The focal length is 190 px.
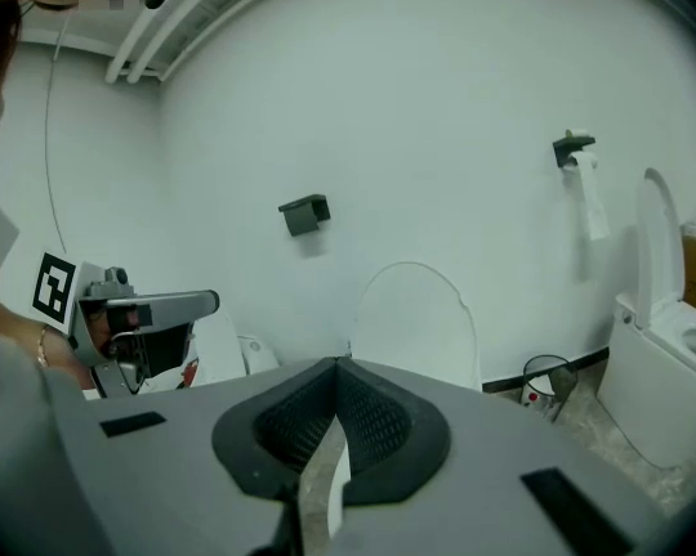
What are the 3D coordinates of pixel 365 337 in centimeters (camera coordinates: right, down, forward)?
(5.2, 17.6, 56.3)

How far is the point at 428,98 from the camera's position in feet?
1.764

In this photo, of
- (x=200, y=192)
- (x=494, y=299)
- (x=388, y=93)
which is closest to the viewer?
(x=388, y=93)

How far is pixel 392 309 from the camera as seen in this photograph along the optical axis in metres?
0.532

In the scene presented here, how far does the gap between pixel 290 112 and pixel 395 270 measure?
0.826m

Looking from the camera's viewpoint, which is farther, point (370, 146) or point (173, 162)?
point (173, 162)

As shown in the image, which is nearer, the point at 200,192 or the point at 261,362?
the point at 261,362

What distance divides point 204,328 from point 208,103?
129.8cm

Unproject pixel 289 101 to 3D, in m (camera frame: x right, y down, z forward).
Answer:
(-0.256, -0.798, 0.657)

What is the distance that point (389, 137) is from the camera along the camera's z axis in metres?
0.627

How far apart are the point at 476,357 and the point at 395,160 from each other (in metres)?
0.703

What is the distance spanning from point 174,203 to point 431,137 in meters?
1.585

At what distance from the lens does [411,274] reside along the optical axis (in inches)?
20.03

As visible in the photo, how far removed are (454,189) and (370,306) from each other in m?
0.525

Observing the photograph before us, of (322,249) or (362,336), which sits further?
(322,249)

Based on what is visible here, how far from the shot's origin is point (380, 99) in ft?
1.909

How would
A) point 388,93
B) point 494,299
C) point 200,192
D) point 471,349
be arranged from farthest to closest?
point 200,192
point 494,299
point 388,93
point 471,349

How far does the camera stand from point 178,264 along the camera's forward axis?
1.125 meters

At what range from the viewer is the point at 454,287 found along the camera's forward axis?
0.476 meters

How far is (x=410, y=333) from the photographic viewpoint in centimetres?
52.2

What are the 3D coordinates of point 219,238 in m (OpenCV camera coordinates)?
(-0.732, -0.218, 0.968)

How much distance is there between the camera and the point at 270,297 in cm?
98.4

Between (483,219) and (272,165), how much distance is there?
36.08 inches
